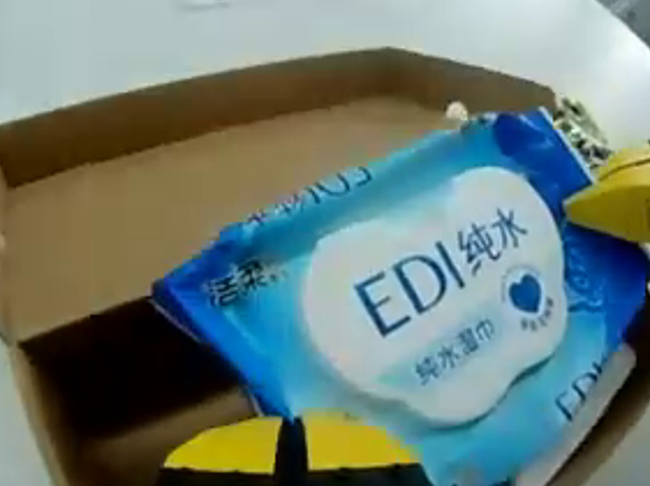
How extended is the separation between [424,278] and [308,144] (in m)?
0.168

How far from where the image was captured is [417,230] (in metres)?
0.160

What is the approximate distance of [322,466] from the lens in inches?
3.47

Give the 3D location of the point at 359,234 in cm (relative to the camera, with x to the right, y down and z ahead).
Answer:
(1.1, -0.2, 15.0)

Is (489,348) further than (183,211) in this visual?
No

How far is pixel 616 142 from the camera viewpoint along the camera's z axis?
1.525 ft

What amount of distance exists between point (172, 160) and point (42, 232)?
95 millimetres

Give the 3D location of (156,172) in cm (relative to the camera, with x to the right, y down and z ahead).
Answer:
(-9.8, -4.0, 27.0)

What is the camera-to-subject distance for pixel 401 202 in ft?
0.536

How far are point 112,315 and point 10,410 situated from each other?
114mm

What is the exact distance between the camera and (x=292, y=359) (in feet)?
0.421

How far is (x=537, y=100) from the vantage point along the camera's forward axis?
0.905 feet

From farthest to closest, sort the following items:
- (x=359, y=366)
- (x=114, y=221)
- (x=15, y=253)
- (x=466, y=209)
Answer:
(x=114, y=221)
(x=15, y=253)
(x=466, y=209)
(x=359, y=366)

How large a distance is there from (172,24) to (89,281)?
1.010 ft

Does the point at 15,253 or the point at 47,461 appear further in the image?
the point at 15,253

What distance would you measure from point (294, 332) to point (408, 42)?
0.409m

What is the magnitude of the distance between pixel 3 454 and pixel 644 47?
967mm

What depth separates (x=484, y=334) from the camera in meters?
0.153

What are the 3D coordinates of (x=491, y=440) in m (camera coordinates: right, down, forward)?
(0.055, 0.065, 0.144)

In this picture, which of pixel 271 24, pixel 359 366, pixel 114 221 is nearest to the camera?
pixel 359 366

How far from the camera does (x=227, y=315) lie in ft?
0.421

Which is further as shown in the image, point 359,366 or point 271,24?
point 271,24

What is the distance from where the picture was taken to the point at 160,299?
126 millimetres
